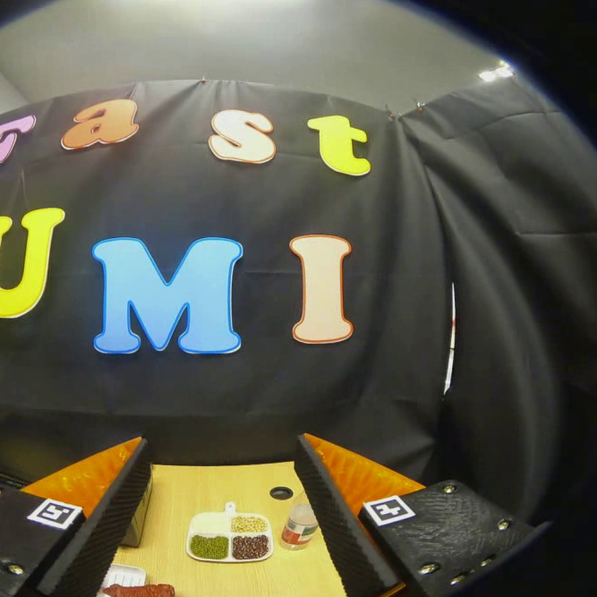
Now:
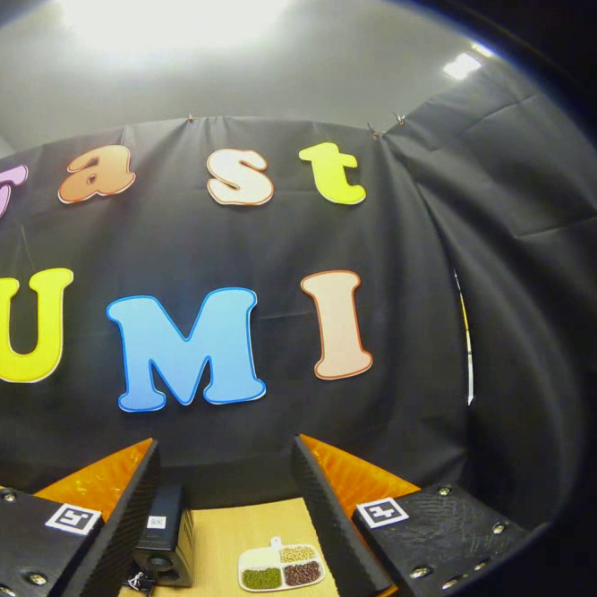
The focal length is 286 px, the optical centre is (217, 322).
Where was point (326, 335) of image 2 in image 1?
[308, 297]
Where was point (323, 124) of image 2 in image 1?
[338, 99]
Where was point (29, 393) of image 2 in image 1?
[7, 330]
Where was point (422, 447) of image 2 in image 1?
[391, 430]
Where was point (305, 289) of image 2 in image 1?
[293, 249]
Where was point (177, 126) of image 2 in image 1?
[188, 86]
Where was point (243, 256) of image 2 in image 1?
[235, 210]
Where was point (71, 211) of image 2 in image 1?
[71, 157]
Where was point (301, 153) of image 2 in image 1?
[310, 122]
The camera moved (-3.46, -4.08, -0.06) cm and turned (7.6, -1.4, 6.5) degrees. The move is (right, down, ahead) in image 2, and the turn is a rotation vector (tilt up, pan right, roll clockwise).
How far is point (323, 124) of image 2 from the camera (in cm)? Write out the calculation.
Match in image 1: (338, 99)
Lens distortion: too large to triangulate
Estimated depth ≈ 78.4 cm
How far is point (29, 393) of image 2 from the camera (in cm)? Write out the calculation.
Match in image 1: (7, 330)
Lens distortion: too large to triangulate
Estimated depth ≈ 58.7 cm
